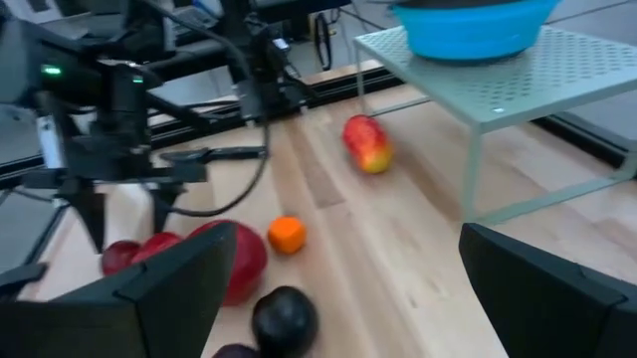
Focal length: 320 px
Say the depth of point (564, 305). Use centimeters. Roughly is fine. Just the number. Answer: 7
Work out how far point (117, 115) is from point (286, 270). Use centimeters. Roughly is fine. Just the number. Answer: 24
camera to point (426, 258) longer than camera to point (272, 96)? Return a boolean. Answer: false
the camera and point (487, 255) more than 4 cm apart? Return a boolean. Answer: true
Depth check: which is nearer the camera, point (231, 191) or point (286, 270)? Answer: point (286, 270)
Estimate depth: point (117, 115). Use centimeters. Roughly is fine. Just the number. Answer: 34
